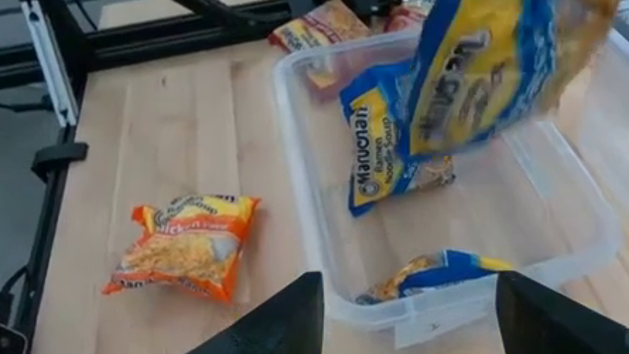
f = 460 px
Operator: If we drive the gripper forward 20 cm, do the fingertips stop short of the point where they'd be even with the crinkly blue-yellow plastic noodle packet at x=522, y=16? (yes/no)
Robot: no
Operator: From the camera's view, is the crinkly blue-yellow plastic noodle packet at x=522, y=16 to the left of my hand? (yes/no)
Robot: no
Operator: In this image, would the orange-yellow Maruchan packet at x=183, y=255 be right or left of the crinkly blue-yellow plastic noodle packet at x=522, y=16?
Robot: left
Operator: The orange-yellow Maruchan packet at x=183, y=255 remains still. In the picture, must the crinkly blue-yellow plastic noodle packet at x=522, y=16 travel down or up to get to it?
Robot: down
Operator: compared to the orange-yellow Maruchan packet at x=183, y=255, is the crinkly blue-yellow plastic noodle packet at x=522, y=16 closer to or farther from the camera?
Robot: closer
